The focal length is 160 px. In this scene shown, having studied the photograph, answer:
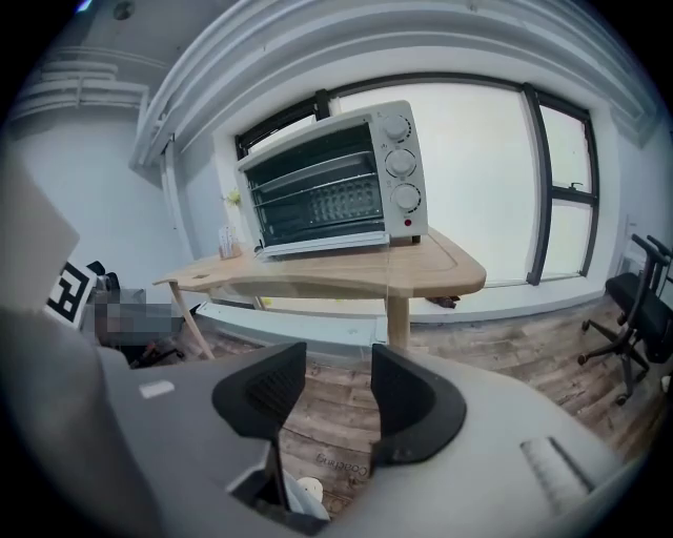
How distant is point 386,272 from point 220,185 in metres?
1.556

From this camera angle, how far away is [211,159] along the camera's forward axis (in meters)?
1.016

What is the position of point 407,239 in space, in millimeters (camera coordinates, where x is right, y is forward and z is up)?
(140, 307, 55)

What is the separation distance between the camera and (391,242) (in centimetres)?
31.0

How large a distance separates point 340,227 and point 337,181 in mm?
112

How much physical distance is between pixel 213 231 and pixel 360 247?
5.281ft

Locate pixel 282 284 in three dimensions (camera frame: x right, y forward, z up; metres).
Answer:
(-0.101, 0.272, -0.033)

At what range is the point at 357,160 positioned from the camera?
271 millimetres

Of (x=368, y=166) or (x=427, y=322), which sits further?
(x=427, y=322)

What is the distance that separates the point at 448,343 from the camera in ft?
2.623

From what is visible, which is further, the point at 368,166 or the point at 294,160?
the point at 294,160

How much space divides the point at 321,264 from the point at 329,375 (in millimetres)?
771

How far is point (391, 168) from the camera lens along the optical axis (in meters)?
0.239

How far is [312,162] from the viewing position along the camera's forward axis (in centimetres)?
33.8

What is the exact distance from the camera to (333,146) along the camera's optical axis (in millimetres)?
291

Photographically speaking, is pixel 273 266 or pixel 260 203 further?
pixel 260 203

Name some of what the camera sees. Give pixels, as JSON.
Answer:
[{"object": "oven", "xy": [331, 189]}]

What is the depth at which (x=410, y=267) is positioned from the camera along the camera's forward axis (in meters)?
0.212
